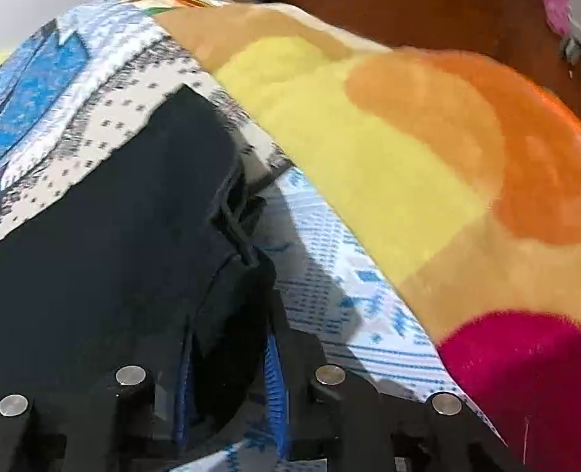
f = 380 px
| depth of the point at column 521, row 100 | 160 mm |
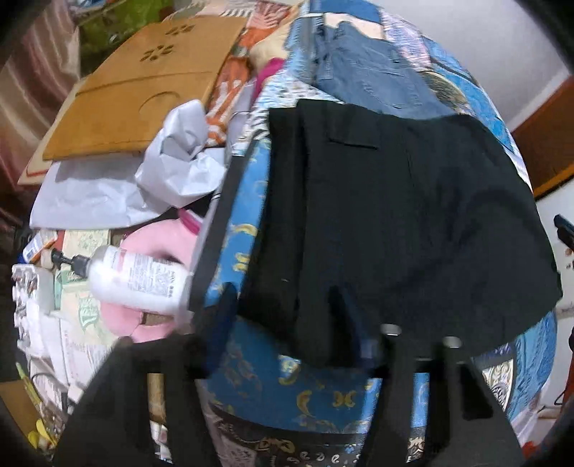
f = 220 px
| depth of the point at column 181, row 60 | 284 mm |
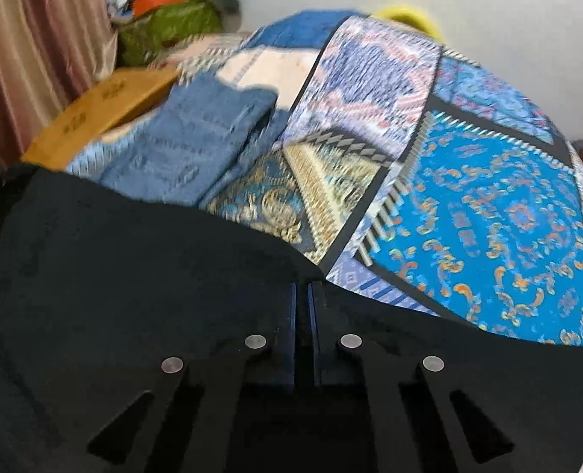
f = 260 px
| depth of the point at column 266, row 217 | 166 mm |
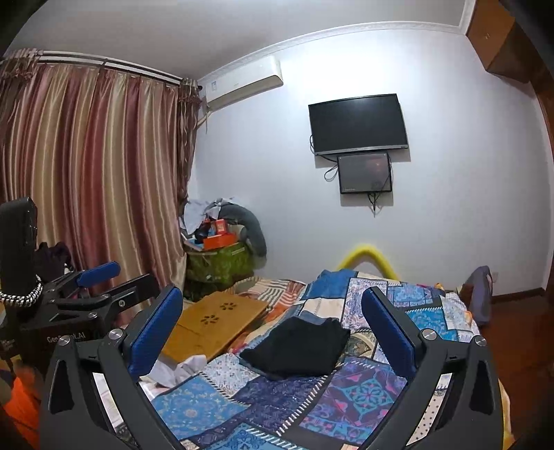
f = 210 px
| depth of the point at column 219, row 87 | 1800 mm |
